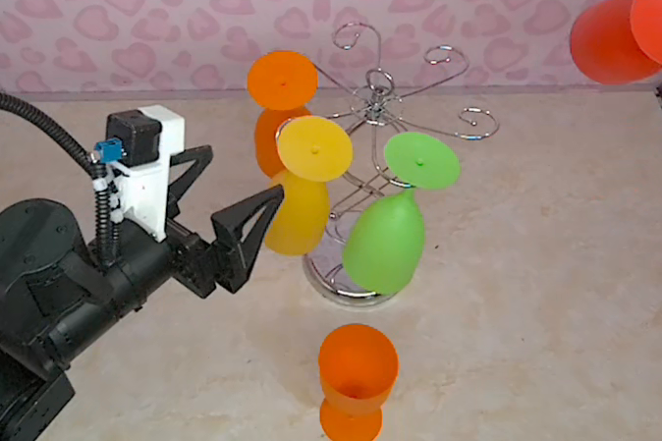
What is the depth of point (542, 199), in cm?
109.8
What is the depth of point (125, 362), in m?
0.933
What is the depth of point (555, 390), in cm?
91.0
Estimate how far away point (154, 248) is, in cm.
53.4
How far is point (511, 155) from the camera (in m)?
1.142
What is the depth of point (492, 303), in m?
0.987
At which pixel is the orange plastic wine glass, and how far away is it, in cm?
(358, 363), 76.8 cm
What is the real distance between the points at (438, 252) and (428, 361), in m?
0.165
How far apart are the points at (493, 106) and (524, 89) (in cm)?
7.3
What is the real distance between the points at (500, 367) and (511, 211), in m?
0.250
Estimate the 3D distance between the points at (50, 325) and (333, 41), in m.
0.476
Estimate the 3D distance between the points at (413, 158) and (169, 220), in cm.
27.6
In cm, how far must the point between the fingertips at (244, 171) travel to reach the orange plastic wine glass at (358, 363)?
28.0
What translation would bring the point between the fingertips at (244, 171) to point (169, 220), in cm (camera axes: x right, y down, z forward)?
-4.9, 3.3, -8.5
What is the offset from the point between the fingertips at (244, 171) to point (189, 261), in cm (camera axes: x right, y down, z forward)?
-3.5, 6.3, -8.1
